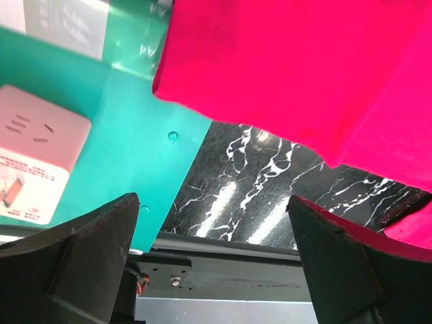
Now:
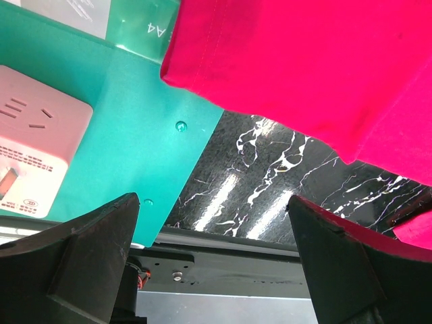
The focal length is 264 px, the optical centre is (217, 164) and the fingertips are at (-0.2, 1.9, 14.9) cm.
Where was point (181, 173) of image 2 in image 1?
[175, 180]
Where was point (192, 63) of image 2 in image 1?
[181, 79]
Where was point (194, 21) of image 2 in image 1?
[181, 42]
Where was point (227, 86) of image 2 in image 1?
[213, 98]
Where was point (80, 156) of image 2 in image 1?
[80, 166]
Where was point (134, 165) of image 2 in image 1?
[130, 173]
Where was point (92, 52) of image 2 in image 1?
[90, 71]
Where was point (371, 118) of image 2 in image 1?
[351, 124]
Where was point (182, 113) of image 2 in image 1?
[174, 124]
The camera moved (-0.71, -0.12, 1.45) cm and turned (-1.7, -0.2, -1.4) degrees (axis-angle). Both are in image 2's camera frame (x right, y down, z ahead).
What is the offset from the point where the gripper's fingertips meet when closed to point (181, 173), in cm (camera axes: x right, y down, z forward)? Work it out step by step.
In image 1: (175, 180)
Lens distortion: small
Corrected for the turn = (175, 180) rotated by (1.7, 0.2, 1.4) degrees = (176, 171)
Parallax in x = 176 - 181 = -5 px, too small to triangulate
Estimated depth ≈ 22.0 cm
Right of the camera = (x - centre x) × depth / focal length = (181 - 217) × 22.0 / 264 = -3.0 cm
Down from the camera = (y - centre y) × depth / focal length = (173 - 164) × 22.0 / 264 = 0.8 cm
Offset = (right, down, depth) - fingertips = (-3.0, 0.8, 22.0) - (-0.2, 1.9, 14.9) = (-2.8, -1.1, 7.1) cm
Between the fingers? no
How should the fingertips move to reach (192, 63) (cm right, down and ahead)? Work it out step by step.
In image 1: (181, 79)
Lens distortion: small
Corrected for the turn = (181, 79) rotated by (1.7, 0.2, 1.4) degrees = (184, 69)
Parallax in x = 184 - 192 = -8 px, too small to triangulate
Estimated depth ≈ 15.1 cm
Right of the camera = (x - centre x) × depth / focal length = (192 - 217) × 15.1 / 264 = -1.4 cm
Down from the camera = (y - centre y) × depth / focal length = (63 - 164) × 15.1 / 264 = -5.8 cm
Offset = (right, down, depth) - fingertips = (-1.4, -5.8, 15.1) - (-0.2, 1.9, 14.9) = (-1.2, -7.7, 0.2) cm
Between the fingers? no
